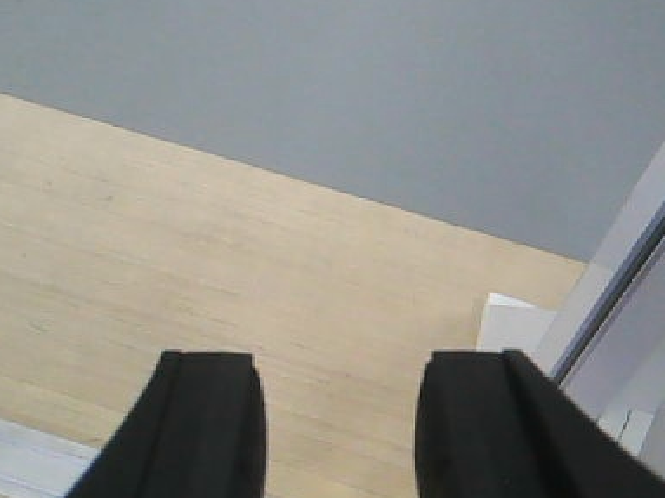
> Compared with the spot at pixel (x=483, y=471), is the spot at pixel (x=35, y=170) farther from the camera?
yep
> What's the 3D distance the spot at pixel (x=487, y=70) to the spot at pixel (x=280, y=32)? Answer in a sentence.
distance from the spot at pixel (x=487, y=70) to the spot at pixel (x=280, y=32) is roughly 0.40 metres
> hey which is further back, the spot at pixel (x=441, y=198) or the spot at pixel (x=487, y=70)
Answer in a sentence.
Between the spot at pixel (x=441, y=198) and the spot at pixel (x=487, y=70), the more distant from the lens is the spot at pixel (x=487, y=70).
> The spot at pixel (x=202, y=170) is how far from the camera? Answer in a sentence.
By my estimate, the spot at pixel (x=202, y=170) is 1.37 metres from the camera.
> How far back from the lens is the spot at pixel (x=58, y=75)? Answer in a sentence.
The z-distance from the camera to the spot at pixel (x=58, y=75) is 1.47 metres.
